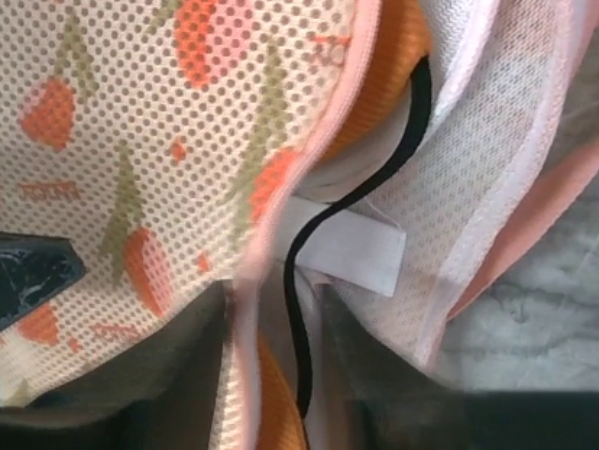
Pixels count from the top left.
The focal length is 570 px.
**If you measured straight from point [277, 340] to point [572, 321] with a ruler, what would you get (m)?**
0.086 m.

**So how far away from us is point [224, 3] in this picture (m)?**
0.137 m.

**how far is it point [224, 3] to point [275, 310]
(Unit: m)**
0.092 m.

**How far away from the viewer does point [275, 310] sit (m)?**
0.180 m.

**What's the camera's distance to point [238, 340] (m)?**
0.154 m.

